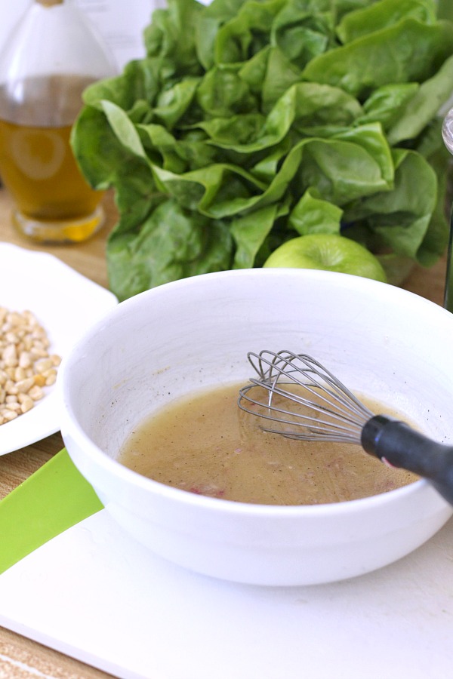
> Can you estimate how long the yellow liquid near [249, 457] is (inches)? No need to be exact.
about 6 inches
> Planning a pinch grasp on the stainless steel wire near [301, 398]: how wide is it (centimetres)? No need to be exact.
about 5 centimetres
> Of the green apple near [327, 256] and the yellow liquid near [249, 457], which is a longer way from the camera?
the green apple
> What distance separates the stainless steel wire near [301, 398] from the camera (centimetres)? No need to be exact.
about 63 centimetres
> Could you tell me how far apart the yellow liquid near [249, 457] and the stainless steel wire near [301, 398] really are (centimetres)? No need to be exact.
about 4 centimetres
